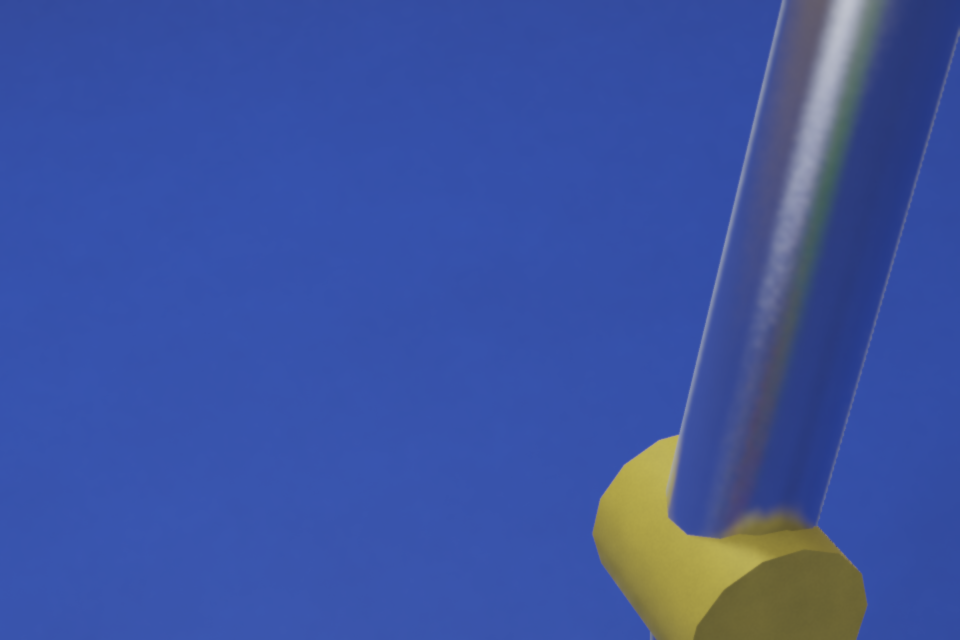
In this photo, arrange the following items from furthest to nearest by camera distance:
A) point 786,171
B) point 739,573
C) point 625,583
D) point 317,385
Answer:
1. point 317,385
2. point 625,583
3. point 739,573
4. point 786,171

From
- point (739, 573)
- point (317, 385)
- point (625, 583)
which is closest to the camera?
point (739, 573)

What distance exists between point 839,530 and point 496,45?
1.840 ft

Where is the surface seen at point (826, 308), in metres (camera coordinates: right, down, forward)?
(0.089, -0.003, 0.435)

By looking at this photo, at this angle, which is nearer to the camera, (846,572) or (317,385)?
(846,572)

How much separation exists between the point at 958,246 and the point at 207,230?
0.418m

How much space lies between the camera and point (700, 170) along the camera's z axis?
0.999 meters

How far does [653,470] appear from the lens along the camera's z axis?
49.9 centimetres

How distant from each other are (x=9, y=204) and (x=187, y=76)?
196mm

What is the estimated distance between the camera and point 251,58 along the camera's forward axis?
1.183m

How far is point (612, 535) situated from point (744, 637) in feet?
0.176

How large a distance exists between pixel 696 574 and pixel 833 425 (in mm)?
56

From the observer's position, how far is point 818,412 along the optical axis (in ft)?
1.478

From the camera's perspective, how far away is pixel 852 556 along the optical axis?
697 mm

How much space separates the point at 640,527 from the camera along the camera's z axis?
49.1 cm

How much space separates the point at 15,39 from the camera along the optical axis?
1239 millimetres

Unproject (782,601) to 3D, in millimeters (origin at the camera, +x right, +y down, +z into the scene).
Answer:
(84, 78, 467)

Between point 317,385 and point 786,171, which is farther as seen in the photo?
point 317,385

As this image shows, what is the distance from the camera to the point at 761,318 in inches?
17.34

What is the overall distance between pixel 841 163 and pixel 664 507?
121 millimetres

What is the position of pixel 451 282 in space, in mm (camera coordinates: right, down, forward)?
(-15, -20, 905)

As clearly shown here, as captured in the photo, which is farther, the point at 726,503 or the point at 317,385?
the point at 317,385

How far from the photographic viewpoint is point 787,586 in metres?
0.465
